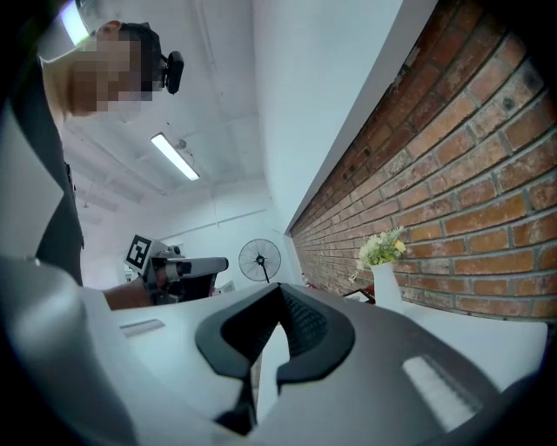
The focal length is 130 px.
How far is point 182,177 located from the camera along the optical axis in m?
2.81

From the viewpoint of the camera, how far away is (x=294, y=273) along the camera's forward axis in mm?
2806

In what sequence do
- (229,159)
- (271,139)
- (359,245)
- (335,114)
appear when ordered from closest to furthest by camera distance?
(335,114) < (359,245) < (271,139) < (229,159)

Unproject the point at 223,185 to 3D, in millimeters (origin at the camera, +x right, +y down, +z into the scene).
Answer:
(-1543, -932, 3297)

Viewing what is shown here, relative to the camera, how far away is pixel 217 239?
2972 mm

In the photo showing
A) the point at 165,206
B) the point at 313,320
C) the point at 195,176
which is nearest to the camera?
the point at 313,320

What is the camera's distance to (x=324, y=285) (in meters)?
1.43

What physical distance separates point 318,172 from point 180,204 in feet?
12.81

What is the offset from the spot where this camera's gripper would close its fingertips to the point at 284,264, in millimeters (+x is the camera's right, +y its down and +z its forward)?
(85, 939, 2779)

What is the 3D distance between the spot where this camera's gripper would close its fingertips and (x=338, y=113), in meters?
0.50

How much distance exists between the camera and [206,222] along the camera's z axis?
305.6 centimetres

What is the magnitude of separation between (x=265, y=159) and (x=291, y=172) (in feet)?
4.99

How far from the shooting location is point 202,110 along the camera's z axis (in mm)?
1391

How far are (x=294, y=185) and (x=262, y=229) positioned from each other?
2.12m

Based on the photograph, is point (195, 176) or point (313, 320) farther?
point (195, 176)

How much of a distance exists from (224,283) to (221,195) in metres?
2.15

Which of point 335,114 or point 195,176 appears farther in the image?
point 195,176

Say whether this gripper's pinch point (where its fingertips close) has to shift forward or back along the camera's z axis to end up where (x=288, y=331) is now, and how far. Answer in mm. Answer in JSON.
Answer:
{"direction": "back", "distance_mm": 18}

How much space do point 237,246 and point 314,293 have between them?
122.04 inches

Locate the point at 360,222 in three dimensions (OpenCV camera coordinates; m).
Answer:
(0.405, 0.010, 0.605)

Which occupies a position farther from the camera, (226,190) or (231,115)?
(226,190)

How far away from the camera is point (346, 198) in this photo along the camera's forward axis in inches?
26.29

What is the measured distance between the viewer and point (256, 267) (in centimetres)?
245.3

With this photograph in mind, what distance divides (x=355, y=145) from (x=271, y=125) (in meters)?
1.07

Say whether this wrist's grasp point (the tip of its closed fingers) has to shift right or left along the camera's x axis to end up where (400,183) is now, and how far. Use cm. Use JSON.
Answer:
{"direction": "right", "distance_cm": 40.8}

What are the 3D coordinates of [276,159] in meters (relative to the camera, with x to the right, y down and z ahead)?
(-0.052, -0.718, 1.465)

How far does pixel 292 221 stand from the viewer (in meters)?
1.77
